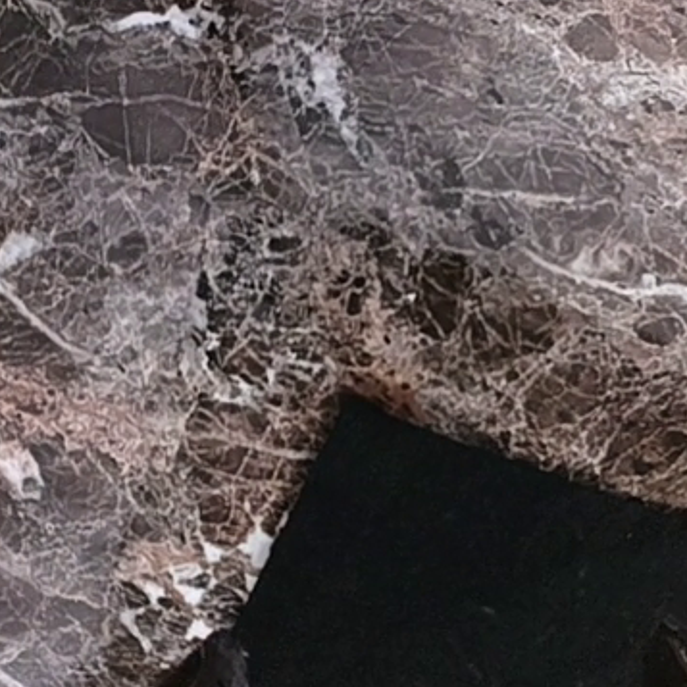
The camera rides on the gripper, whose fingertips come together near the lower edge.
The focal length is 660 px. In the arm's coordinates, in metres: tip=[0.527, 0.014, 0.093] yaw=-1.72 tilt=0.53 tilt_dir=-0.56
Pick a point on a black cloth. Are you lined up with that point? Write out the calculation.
Black cloth: at (455, 609)
Where the gripper would land: (382, 541)
Offset right in the image ≈ 0.019 m
Offset up in the image ≈ -0.021 m
Image right, in the arm's axes = (cos(yaw), sin(yaw)) = (cos(-1.72), sin(-1.72)) = (-0.149, -0.989)
Image up, in the arm's axes = (-sin(yaw), cos(yaw)) = (0.989, -0.149)
Move = offset right × image right + offset up × image up = 0.019 × (-0.149, -0.989) + (-0.021) × (0.989, -0.149) = (-0.024, -0.016) m
Target = tip + move = (0.527, 0.014) + (-0.024, -0.016) = (0.503, -0.002) m
Length of the move = √((-0.024)² + (-0.016)²) = 0.029 m
Lined up (within 0.02 m)? 0.029 ≥ 0.02, so no
